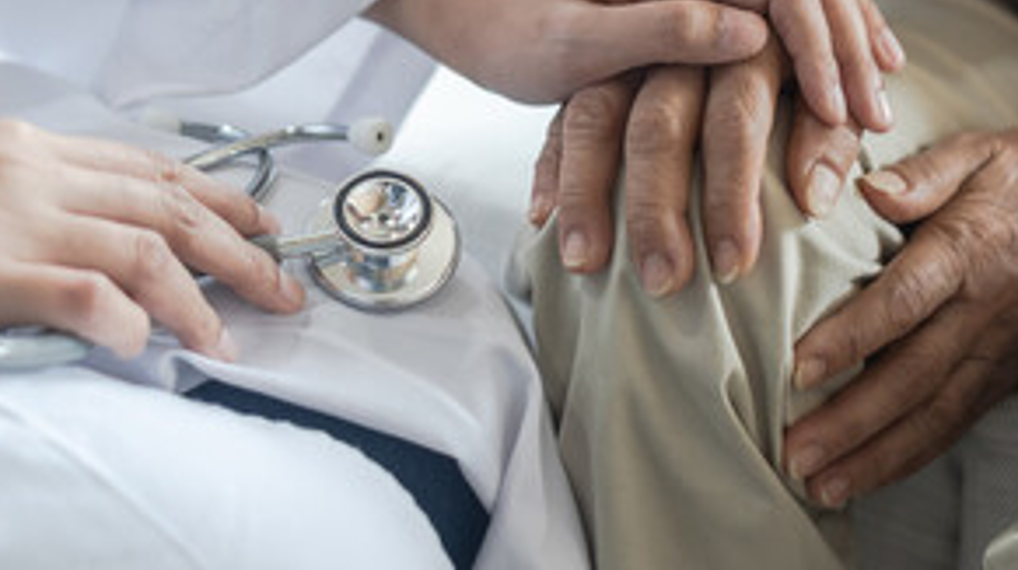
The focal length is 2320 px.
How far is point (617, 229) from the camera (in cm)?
74.0
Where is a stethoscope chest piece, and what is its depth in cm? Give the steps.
Location: (383, 243)
Endpoints: (309, 253), (456, 239)
Span in pixels = √((456 - 309)² + (253 - 239)²) = 148 px
Real span ≈ 4.7 cm
Depth = focal length × real span / span in pixels = 2320 × 4.7 / 148 = 73.7 cm
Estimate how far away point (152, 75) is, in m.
0.834
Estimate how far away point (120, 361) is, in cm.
69.0
